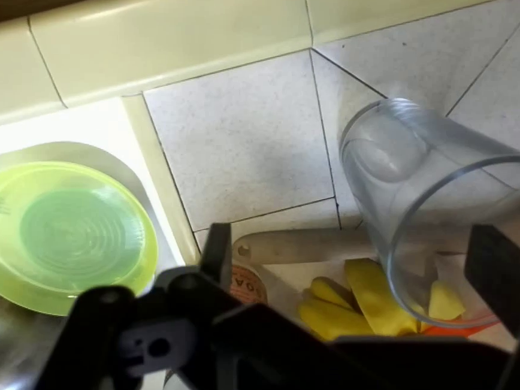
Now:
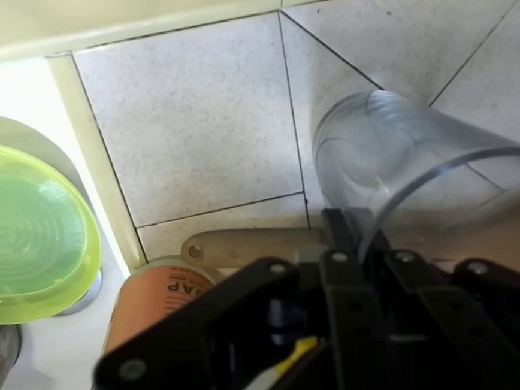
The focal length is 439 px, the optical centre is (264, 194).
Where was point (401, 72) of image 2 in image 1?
[417, 92]
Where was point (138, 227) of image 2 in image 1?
[195, 231]
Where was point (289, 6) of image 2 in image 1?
[318, 44]
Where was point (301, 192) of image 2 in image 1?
[333, 197]
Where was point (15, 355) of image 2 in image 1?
hidden
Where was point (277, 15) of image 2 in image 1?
[309, 52]
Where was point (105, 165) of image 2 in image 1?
[168, 180]
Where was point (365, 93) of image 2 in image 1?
[385, 112]
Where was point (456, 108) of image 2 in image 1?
[467, 120]
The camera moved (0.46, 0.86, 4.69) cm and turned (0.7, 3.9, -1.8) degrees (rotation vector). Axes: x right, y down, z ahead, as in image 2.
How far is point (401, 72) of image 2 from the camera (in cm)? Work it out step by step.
In image 1: (417, 92)
Lens distortion: small
Corrected for the turn = (417, 92) rotated by (-0.7, -3.9, 1.8) degrees = (387, 104)
Disparity in y = 104 - 72 = 32 px
Pixels from centre = 104 - 194 = -90 px
Depth = (focal length * move down - pixels from centre * move ahead) / disparity = (439 * 0.86 - (-90) * 4.69) / 32 = (377.54 - (-422.1)) / 32 = 799.64 / 32 = 25.0 cm
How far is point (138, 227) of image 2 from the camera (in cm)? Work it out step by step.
In image 1: (195, 231)
Lens distortion: small
Corrected for the turn = (195, 231) rotated by (-0.7, -3.9, 1.8) degrees = (163, 234)
Disparity in x = 163 - 138 = 25 px
Pixels from centre = 163 - 264 = -101 px
Depth = (focal length * move right - pixels from centre * move ahead) / disparity = (439 * 0.46 - (-101) * 4.69) / 25 = (201.94 - (-473.69)) / 25 = 675.63 / 25 = 27.0 cm
